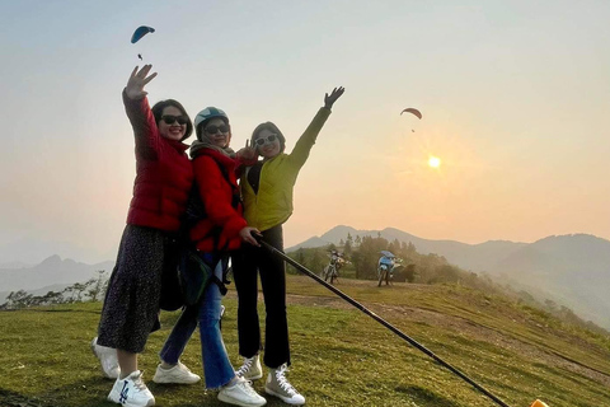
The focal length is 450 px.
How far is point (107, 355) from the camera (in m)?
3.742
